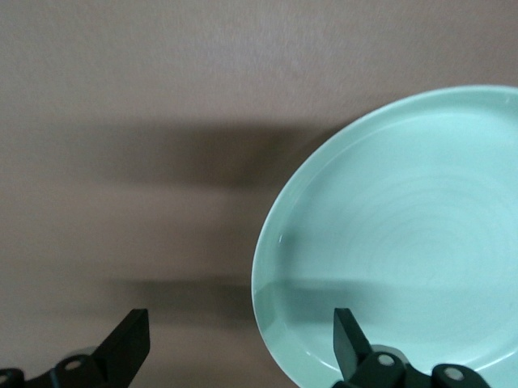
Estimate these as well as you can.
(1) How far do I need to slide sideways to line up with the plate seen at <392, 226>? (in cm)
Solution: Close to 7.6 centimeters right.
